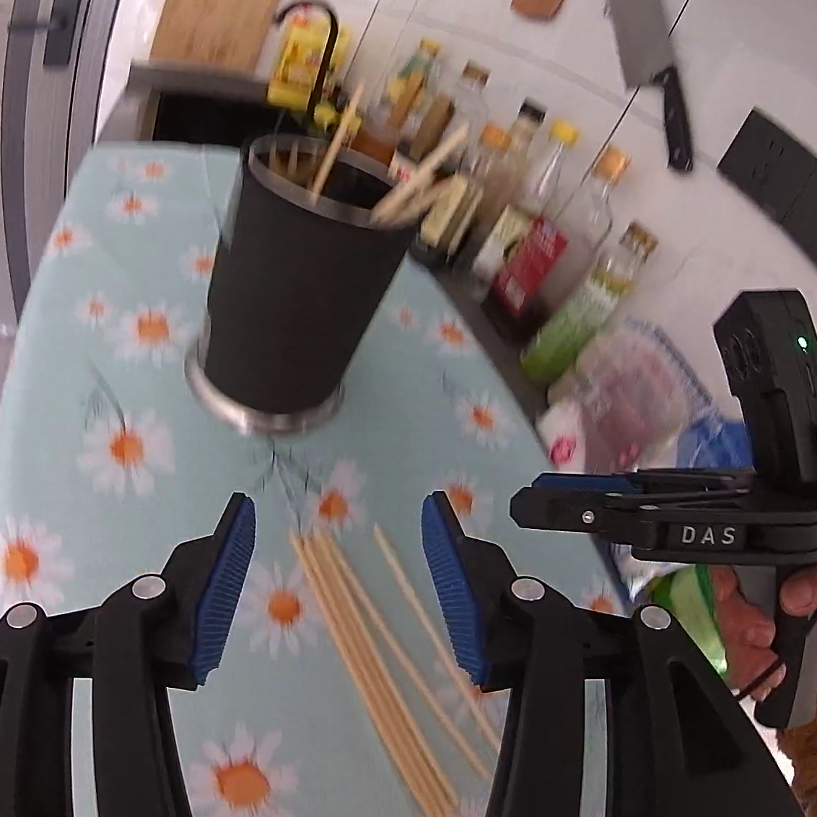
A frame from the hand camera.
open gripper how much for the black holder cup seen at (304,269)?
9.5 cm
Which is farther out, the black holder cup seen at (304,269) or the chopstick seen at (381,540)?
the chopstick
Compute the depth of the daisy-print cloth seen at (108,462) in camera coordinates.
24.0 cm
